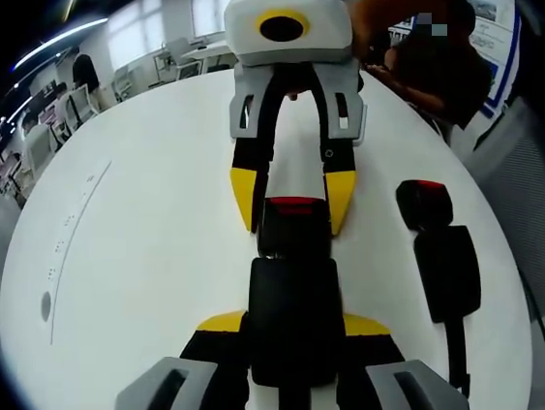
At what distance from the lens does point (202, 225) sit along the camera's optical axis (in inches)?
6.72

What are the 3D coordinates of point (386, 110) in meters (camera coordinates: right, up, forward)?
(0.204, 0.179, 0.305)

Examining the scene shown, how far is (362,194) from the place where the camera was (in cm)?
18.0

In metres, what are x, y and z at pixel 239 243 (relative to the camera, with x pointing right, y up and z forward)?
(-0.026, -0.030, 0.157)

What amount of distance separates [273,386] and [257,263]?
7.1cm

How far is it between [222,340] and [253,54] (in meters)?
0.165

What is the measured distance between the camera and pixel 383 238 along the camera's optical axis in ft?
0.488

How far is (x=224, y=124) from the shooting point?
0.281m

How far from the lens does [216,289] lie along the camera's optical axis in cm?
13.4

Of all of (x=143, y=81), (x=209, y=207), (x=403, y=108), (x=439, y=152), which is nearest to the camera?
(x=209, y=207)

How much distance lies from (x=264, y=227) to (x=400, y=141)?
235mm

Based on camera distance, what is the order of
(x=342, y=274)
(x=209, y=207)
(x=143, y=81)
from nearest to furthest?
(x=342, y=274) → (x=209, y=207) → (x=143, y=81)

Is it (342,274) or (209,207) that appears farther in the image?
(209,207)

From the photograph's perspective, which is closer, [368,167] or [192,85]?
[368,167]

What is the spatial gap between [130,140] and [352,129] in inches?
14.73

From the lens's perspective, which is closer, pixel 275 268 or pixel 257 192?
pixel 275 268

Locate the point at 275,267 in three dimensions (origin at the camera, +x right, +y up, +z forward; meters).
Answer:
(0.001, -0.035, 0.112)

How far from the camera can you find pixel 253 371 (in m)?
0.079

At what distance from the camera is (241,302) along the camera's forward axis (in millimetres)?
127

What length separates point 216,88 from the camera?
409 mm

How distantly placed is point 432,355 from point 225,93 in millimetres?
497

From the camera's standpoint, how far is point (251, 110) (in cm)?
14.0

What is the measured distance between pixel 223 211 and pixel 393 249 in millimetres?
148
